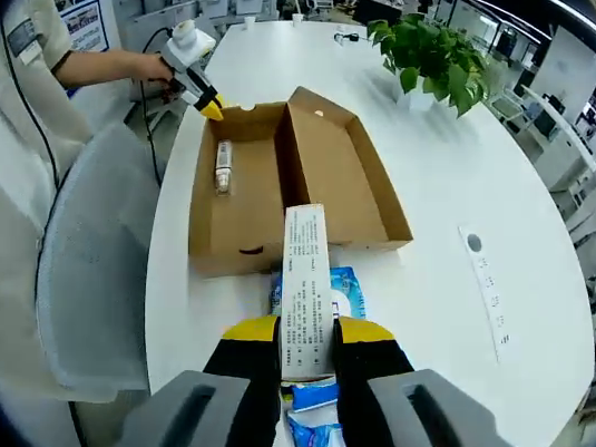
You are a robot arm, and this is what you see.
Distance (the white tube @ column 223, row 166, the white worktop @ column 452, row 174) (inches): 20
the white tube @ column 223, row 166 range from camera (inches): 15
the blue packet @ column 343, row 291 depth (from camera) (inches): 11
estimated depth of the white worktop @ column 452, row 174 (inches): 18
deeper of the white carton @ column 308, row 285 and the spot at pixel column 143, row 225: spot at pixel column 143, row 225
